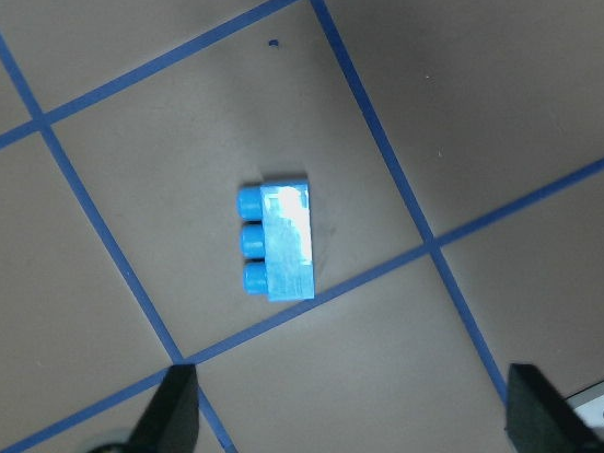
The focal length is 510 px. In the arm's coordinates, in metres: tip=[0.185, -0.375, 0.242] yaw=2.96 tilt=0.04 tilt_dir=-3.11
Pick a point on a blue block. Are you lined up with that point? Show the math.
Blue block: at (277, 240)
Going straight down, the gripper lands at: (320, 231)
Gap right in the picture ≈ -0.034 m
Gap up in the picture ≈ 0.000 m
Picture right, in the arm's axes = (cos(yaw), sin(yaw)) = (cos(2.96), sin(2.96)) = (-0.984, 0.181)
Picture up, in the arm's axes = (-sin(yaw), cos(yaw)) = (-0.181, -0.984)
Move = gap right × picture right + gap up × picture up = -0.034 × (-0.984, 0.181) + 0.000 × (-0.181, -0.984) = (0.033, -0.006) m
Goal = tip + move = (0.185, -0.375) + (0.033, -0.006) = (0.218, -0.381) m
Length of the move = √(0.033² + (-0.006)²) = 0.034 m
Lined up (within 0.02 m)? 0.034 ≥ 0.02, so no
